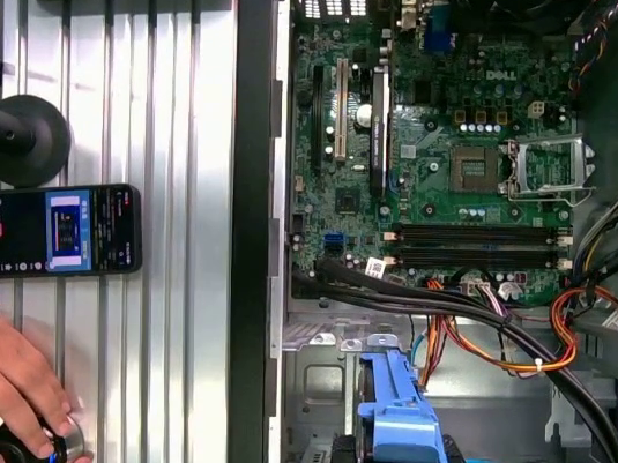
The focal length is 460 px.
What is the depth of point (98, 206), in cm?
40.2
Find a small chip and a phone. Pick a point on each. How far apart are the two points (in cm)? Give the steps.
Small chip: at (407, 148), depth ≈ 39.9 cm
Phone: at (77, 231), depth ≈ 40.3 cm
Gap in the image plane ≈ 30.1 cm
Depth gap = 40.3 − 39.9 = 0.4 cm
Straight-line distance = √(gap in the image plane² + depth gap²) = √(30.1² + 0.4²) = 30.1 cm
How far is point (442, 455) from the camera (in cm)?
12.5
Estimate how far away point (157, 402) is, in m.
0.416
